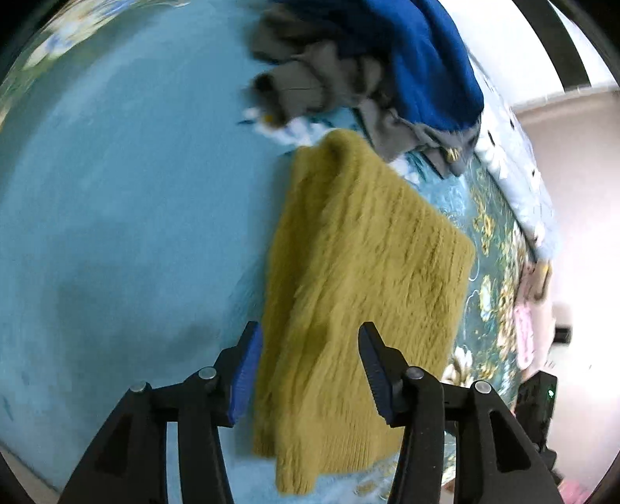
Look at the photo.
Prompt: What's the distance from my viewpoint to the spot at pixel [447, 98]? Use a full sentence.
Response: Seen from the camera, the spot at pixel [447, 98] lies at a depth of 27.6 centimeters.

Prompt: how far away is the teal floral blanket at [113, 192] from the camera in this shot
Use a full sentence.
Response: From the viewpoint of this photo, the teal floral blanket at [113, 192] is 13.1 centimeters away.

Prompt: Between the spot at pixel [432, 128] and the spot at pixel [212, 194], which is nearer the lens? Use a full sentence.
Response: Comparing the spot at pixel [212, 194] and the spot at pixel [432, 128], the smaller distance from the camera belongs to the spot at pixel [212, 194].

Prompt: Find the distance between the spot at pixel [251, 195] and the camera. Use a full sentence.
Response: The distance between the lens and the spot at pixel [251, 195] is 18.5 centimeters.

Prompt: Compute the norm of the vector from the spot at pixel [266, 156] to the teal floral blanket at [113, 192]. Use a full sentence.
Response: The estimated distance from the teal floral blanket at [113, 192] to the spot at pixel [266, 156] is 13.1 centimeters.

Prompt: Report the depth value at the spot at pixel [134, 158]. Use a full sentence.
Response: The picture puts the spot at pixel [134, 158] at a depth of 14.0 centimeters.

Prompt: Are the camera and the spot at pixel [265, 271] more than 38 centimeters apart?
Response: No.

